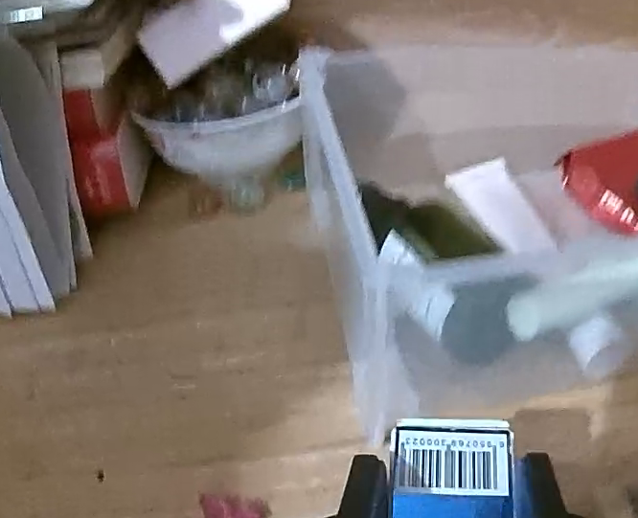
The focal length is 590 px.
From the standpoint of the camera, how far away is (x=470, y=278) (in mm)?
147

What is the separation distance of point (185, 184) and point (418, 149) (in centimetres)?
13.0

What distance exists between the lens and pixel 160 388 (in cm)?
22.2

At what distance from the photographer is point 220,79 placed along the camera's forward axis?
282 mm

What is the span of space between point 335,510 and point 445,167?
197mm

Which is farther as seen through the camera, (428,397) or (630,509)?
(428,397)

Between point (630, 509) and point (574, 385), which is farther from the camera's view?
point (574, 385)

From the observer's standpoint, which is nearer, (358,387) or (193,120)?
(358,387)

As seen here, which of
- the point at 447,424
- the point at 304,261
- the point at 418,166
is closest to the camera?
the point at 447,424

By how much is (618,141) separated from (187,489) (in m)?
0.268

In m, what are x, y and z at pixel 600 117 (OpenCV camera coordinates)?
(0.154, -0.084, 0.300)

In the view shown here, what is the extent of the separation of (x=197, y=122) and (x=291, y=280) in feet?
0.291

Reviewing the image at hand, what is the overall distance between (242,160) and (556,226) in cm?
15.8

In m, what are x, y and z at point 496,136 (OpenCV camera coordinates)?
(0.093, -0.067, 0.302)

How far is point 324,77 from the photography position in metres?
0.268

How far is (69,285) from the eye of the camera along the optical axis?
0.886ft

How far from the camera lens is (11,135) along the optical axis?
215 millimetres

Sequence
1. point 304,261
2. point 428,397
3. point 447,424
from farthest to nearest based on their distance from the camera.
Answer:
point 304,261, point 428,397, point 447,424

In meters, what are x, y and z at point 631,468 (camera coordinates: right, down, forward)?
(0.107, 0.072, 0.174)

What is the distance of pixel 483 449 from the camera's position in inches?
4.73

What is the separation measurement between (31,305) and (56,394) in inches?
2.07

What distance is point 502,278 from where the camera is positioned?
15.0 cm

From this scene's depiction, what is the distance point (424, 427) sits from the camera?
0.126 meters
